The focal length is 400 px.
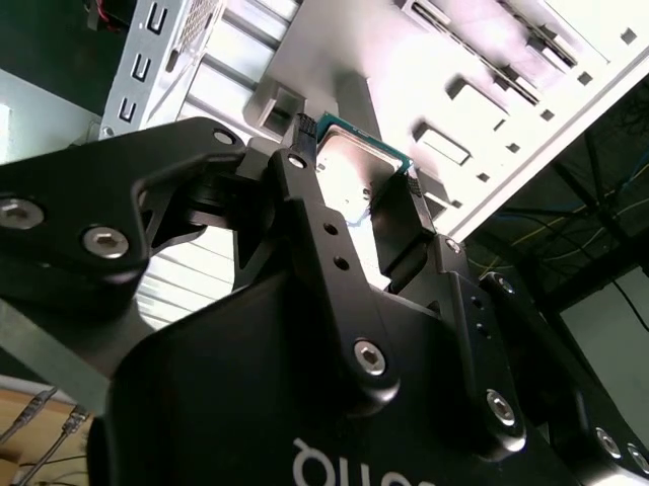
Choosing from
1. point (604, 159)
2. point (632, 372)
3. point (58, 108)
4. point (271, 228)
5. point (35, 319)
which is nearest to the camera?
point (35, 319)

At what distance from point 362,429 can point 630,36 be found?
16.27 inches

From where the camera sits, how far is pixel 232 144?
109 millimetres

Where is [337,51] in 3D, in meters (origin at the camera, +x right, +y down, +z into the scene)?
(0.012, -0.155, 0.324)

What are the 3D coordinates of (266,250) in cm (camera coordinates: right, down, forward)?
(-1.4, 0.2, 10.1)

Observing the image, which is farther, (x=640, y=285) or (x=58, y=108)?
(x=640, y=285)

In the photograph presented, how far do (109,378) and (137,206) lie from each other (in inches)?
1.22

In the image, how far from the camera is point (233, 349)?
6.6cm

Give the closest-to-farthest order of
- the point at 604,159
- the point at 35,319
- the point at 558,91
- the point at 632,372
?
the point at 35,319 < the point at 558,91 < the point at 632,372 < the point at 604,159

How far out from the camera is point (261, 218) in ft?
0.364

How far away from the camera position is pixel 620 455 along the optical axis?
0.086m

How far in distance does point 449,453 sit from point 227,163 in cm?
8.2

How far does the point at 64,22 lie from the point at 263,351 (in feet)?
1.085

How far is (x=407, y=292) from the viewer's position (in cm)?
12.6

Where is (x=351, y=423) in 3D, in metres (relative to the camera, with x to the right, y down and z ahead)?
(0.005, 0.030, 0.065)

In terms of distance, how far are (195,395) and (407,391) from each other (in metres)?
0.040

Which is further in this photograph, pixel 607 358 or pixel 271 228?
pixel 607 358

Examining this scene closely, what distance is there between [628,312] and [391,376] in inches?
58.13

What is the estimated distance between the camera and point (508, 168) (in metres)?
0.409

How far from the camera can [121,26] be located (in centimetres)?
17.4

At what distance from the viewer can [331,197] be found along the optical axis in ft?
0.524

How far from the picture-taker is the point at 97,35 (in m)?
0.293
